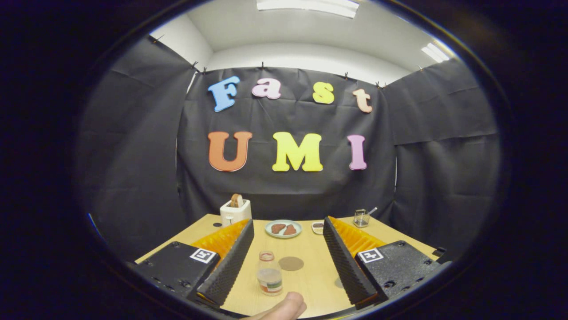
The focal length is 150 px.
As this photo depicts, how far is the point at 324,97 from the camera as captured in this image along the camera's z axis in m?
1.047

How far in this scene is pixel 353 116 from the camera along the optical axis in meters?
1.044

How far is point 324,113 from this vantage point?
3.394 feet

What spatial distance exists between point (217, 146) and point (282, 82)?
77.2 centimetres

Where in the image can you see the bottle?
(270, 274)

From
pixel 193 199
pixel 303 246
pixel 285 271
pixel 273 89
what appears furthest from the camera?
pixel 273 89

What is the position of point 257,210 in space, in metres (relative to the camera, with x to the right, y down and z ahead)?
(-0.207, 0.342, 0.905)

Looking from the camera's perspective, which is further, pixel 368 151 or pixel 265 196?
pixel 368 151

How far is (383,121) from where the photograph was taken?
1.076m

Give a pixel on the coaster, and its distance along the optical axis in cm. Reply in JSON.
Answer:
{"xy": [291, 263], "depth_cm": 40.6}

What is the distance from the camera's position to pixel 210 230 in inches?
24.46

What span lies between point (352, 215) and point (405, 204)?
49.5 cm

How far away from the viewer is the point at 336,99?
1.055 m

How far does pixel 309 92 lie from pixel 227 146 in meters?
0.802

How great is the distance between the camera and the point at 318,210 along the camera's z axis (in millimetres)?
956

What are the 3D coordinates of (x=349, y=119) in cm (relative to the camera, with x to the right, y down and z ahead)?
(48.3, -42.0, 103.9)

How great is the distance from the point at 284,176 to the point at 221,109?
0.754m

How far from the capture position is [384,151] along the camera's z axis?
1048 mm

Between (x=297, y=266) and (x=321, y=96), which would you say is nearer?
(x=297, y=266)
